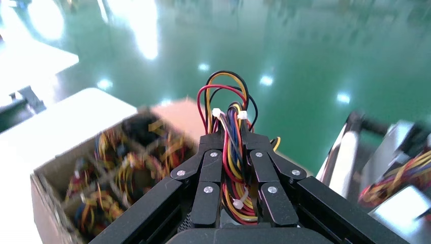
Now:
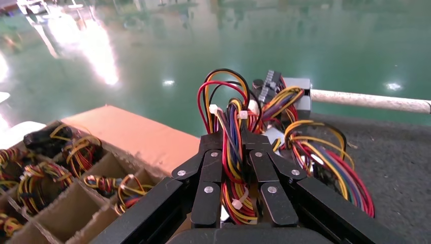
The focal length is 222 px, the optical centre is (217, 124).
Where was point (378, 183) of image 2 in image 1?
out of view
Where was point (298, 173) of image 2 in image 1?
on the gripper
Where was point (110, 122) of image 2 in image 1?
[196, 120]
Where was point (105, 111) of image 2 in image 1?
[188, 105]
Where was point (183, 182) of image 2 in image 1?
on the gripper
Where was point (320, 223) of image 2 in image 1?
on the gripper
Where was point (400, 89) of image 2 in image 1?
out of view
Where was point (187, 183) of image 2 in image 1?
on the gripper
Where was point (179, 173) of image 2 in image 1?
on the gripper
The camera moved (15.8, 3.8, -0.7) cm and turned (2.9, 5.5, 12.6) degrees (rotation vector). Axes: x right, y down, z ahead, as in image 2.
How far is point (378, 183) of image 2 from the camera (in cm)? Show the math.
In image 1: out of view, so can't triangulate
Depth ≈ 37.3 cm
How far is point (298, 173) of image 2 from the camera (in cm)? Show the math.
In image 1: it moves with the camera, so can't triangulate
Depth ≈ 10.1 cm
